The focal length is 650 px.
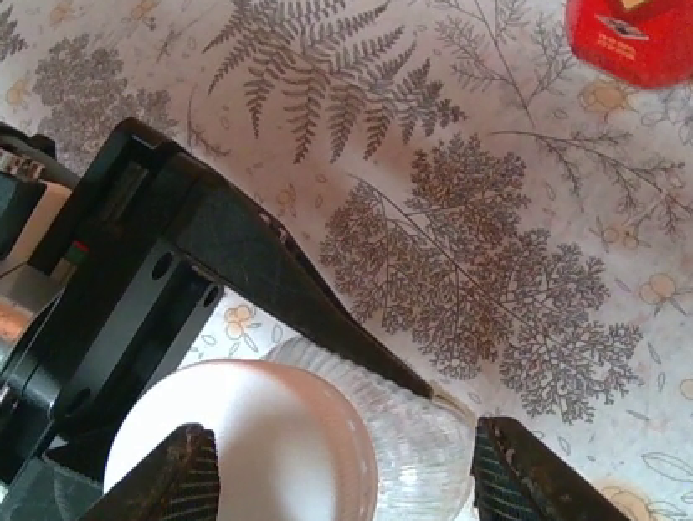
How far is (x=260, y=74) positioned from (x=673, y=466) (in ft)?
0.899

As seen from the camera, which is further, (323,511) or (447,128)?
(447,128)

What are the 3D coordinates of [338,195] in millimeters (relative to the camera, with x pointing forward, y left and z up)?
(329, 4, 33)

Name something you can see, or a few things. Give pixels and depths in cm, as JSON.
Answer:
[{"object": "white cap", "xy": [250, 488], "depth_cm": 9.8}]

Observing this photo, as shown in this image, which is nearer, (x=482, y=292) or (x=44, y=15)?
(x=482, y=292)

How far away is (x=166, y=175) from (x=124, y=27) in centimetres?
27.8

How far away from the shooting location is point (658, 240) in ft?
0.935

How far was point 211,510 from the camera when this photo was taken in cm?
9.3

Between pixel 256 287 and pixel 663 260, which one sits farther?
pixel 663 260

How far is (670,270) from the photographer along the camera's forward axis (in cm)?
28.1

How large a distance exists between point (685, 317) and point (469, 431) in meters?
0.148

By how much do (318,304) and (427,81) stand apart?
20.4 centimetres

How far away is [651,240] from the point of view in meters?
0.286

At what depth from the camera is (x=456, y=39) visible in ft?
1.089

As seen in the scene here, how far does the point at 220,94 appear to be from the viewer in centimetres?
36.2

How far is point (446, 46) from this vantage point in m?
0.332

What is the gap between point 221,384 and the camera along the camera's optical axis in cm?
10.2

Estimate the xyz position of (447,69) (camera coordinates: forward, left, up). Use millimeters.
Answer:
(329, -51, 97)
